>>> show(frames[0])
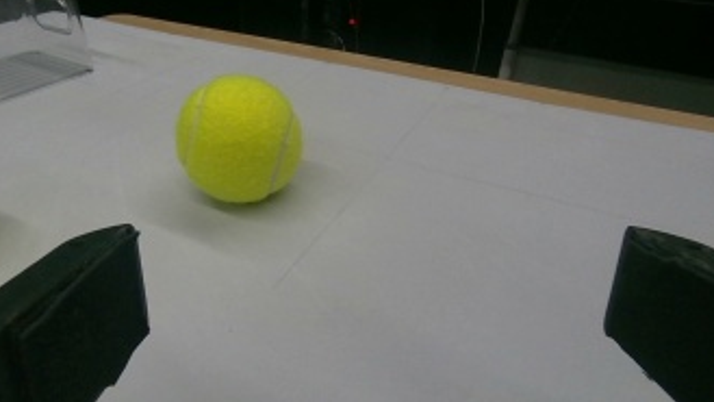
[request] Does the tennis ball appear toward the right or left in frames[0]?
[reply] Left.
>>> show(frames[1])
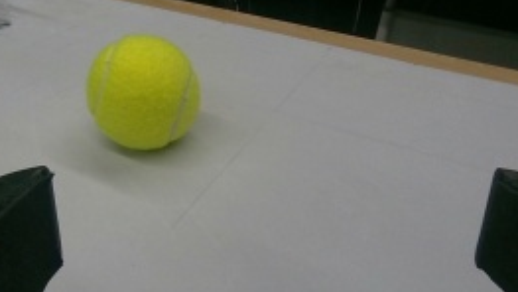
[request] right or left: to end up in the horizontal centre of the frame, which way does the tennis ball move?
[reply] Right.
